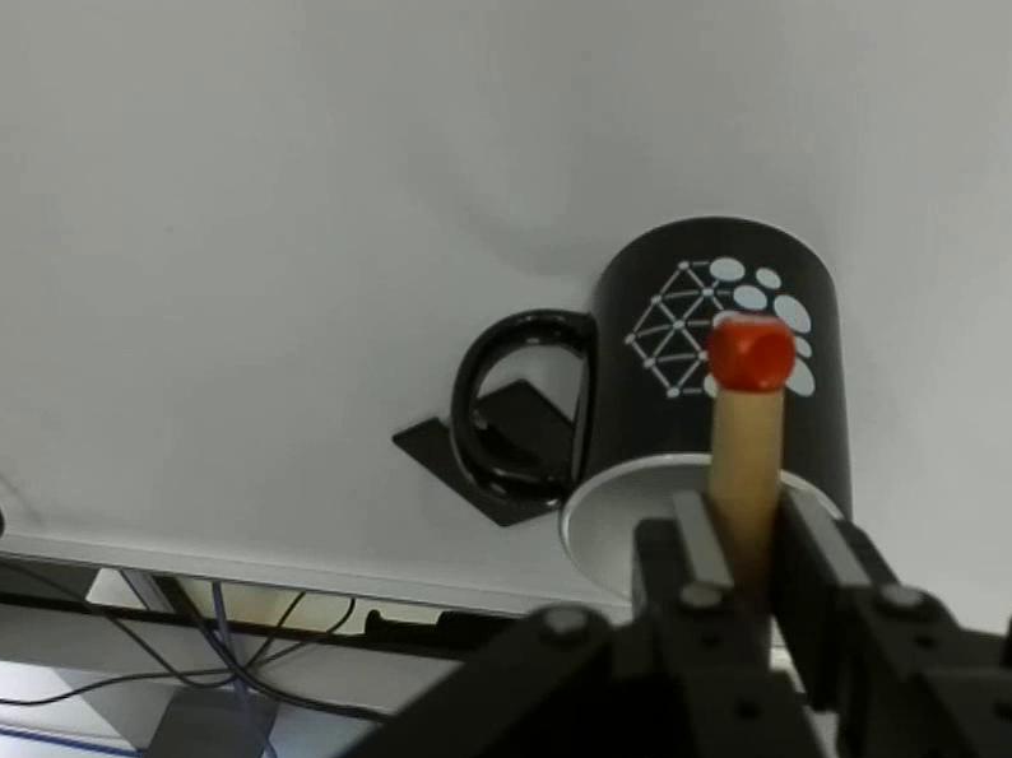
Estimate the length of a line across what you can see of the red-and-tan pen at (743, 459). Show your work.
Real size ≈ 1.2 cm
Opposite edges: (711, 459), (781, 459)
Size in pixels = 781 - 711 = 70 px
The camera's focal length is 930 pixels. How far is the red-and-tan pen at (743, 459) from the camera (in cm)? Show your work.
Depth = focal length · real size / size in pixels = 930 · 1.2 / 70 = 15.9 cm
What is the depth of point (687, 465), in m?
0.262
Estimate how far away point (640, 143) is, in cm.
27.4
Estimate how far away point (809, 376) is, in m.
0.263
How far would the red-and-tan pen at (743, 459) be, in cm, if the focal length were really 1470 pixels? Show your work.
Depth = focal length · real size / size in pixels = 1470 · 1.2 / 70 = 25.2 cm
